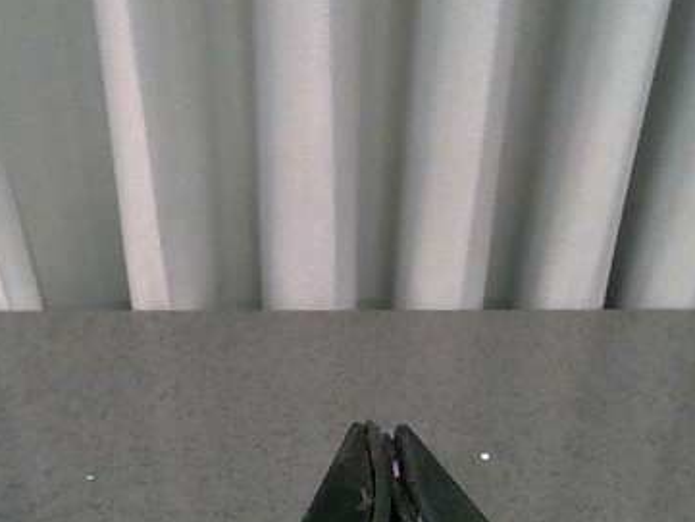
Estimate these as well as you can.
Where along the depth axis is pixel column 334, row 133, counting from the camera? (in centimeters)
Approximately 54 cm

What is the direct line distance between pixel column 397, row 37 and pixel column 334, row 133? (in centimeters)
Approximately 9 cm

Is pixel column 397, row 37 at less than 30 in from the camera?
Yes

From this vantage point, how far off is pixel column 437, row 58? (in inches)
Approximately 21 in

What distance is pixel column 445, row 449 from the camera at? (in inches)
Approximately 19 in

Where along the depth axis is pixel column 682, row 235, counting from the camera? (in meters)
Approximately 0.61 m

